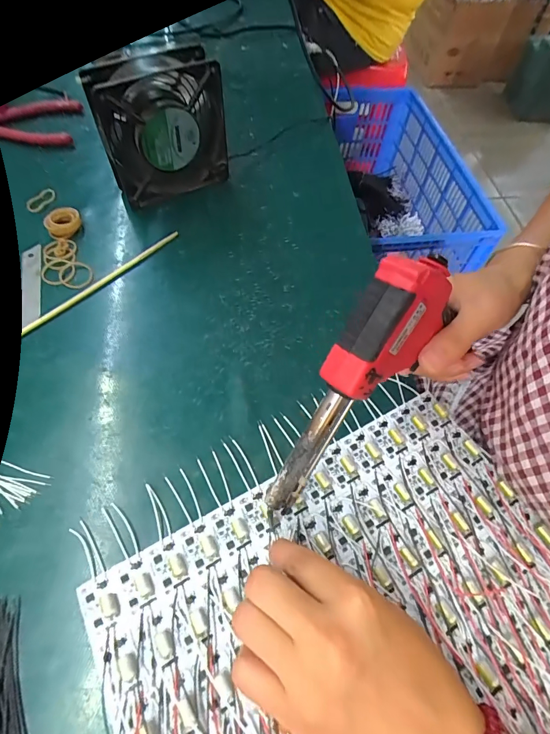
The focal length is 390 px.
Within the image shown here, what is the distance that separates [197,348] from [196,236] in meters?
0.137

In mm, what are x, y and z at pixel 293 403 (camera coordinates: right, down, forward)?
(15, 29, 320)

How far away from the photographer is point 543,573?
258mm

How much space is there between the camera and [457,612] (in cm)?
24.4

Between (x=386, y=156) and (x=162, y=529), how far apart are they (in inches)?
56.04

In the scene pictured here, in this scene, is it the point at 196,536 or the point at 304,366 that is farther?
the point at 304,366

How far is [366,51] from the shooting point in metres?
1.156

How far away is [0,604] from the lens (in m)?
0.244

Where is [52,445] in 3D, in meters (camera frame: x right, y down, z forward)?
(-0.167, 0.059, 0.295)

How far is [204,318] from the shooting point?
363 mm

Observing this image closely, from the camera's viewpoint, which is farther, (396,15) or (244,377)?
(396,15)

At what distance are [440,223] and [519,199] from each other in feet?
3.073

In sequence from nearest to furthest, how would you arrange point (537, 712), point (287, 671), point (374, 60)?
point (287, 671), point (537, 712), point (374, 60)

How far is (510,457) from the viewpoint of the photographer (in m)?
0.259

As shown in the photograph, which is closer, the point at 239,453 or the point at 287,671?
the point at 287,671

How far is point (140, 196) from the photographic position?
16.61 inches

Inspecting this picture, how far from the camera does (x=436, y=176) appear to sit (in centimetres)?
109.9

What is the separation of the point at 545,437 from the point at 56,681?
31.7 cm

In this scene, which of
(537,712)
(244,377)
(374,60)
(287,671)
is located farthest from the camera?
(374,60)

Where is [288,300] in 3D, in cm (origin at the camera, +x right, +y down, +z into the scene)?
(1.3, -6.3, 37.4)

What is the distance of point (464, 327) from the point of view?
0.246m

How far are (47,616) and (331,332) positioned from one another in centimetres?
28.9

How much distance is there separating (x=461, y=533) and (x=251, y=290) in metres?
0.265
